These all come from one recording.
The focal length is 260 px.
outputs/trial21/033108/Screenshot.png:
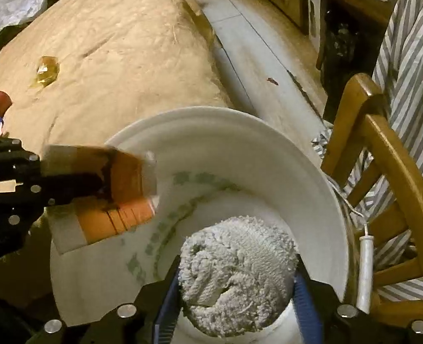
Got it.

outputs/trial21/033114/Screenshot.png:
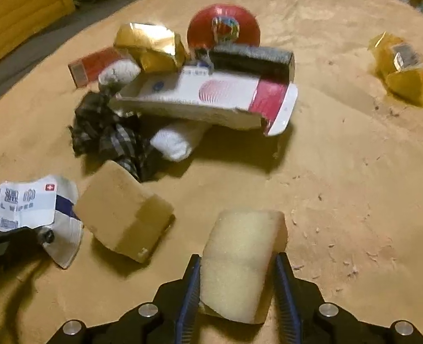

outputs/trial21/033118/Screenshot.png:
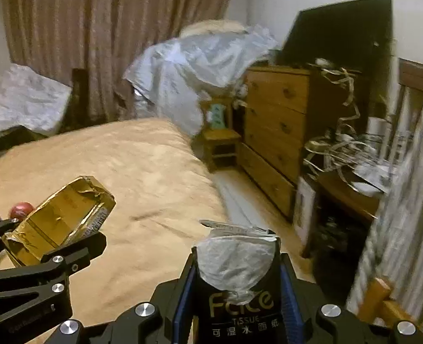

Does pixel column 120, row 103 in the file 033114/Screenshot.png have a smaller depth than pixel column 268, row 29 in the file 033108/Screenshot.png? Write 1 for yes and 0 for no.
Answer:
1
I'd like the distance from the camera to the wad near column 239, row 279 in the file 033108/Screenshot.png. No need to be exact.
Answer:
0.09 metres.
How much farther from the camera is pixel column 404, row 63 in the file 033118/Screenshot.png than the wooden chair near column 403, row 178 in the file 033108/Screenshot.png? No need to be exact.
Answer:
0.66 metres.
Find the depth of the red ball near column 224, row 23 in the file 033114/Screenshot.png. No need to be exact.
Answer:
0.22 metres.
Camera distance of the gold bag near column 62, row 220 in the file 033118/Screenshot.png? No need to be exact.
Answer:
0.17 metres.
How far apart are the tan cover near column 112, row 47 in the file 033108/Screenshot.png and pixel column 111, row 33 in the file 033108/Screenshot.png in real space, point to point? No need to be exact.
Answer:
0.08 metres.
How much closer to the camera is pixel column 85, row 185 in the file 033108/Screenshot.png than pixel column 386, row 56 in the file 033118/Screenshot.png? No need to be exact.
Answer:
0.84 metres.
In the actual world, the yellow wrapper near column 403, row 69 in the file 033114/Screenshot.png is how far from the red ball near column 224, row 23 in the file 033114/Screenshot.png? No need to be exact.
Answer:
0.17 metres.
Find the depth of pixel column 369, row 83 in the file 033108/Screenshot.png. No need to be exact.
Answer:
0.22 metres.
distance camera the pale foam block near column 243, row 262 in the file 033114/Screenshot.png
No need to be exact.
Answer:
0.09 metres.
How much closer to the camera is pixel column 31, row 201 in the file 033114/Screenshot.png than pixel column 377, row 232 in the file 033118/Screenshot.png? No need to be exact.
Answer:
0.50 metres.
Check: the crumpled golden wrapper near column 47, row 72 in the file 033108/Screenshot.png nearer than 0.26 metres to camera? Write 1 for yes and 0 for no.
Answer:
0
